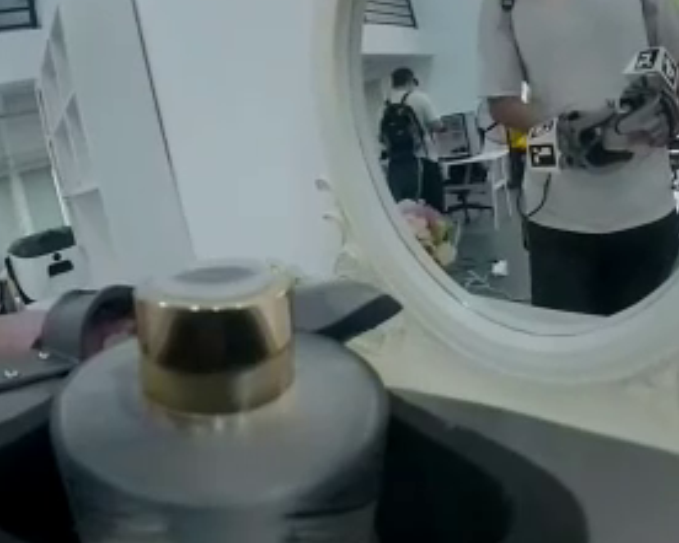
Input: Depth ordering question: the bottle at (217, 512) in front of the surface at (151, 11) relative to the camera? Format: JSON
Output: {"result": true}
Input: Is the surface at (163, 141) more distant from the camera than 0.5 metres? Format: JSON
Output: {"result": true}
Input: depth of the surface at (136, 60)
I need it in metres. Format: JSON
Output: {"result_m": 0.893}
